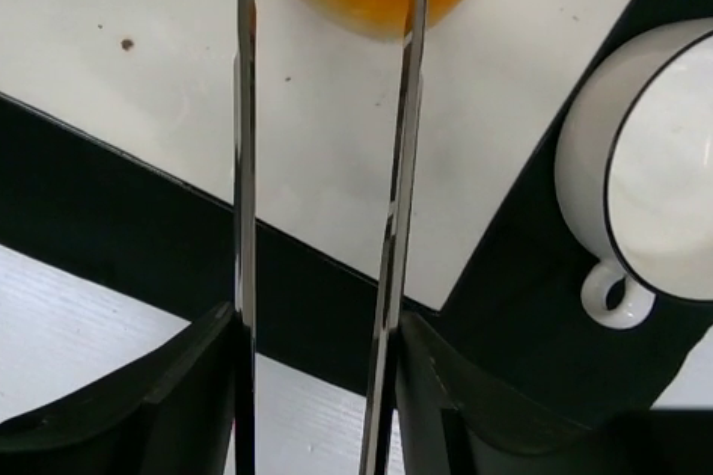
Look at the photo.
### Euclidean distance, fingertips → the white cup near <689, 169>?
20.1 centimetres.

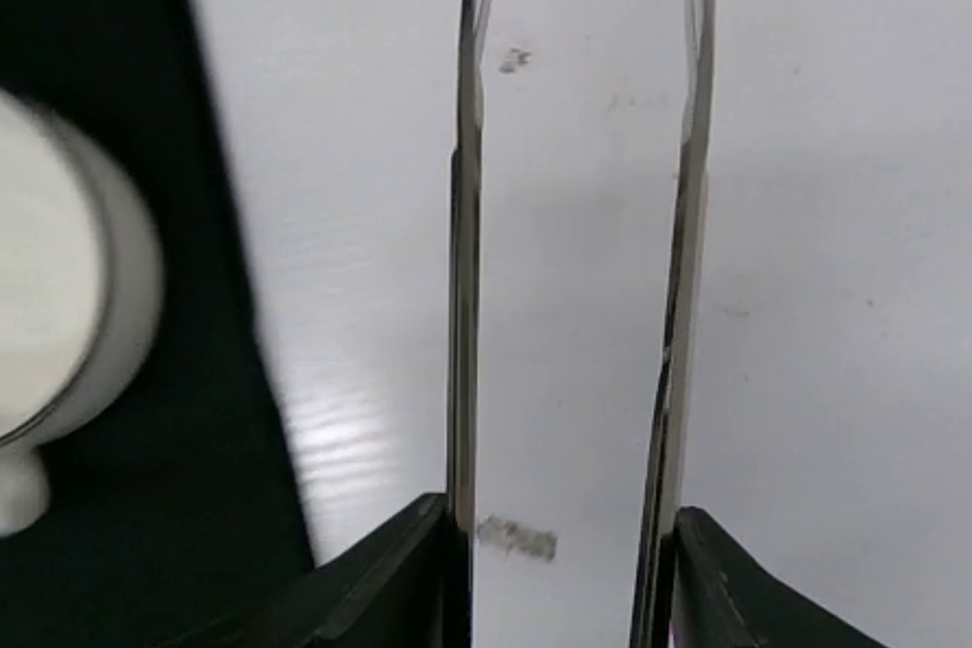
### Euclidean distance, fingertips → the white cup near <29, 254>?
21.3 centimetres.

